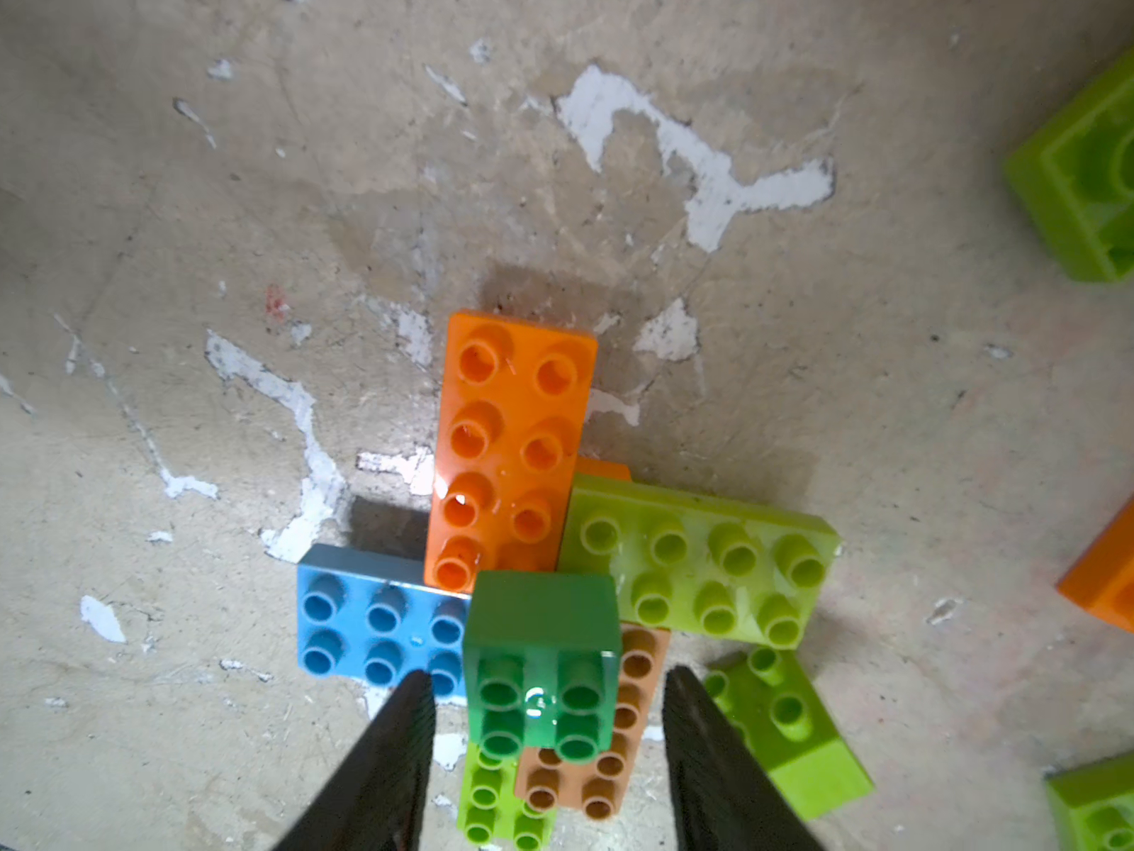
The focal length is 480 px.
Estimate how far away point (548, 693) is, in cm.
9.7
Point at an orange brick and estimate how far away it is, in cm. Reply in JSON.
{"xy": [512, 449], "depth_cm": 10.6}
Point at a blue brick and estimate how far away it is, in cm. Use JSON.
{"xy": [375, 618], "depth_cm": 12.2}
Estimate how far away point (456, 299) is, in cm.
11.7
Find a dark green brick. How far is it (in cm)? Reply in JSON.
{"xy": [539, 663], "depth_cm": 9.5}
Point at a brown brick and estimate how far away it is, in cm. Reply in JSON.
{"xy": [604, 780], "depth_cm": 13.6}
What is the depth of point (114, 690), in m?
0.16
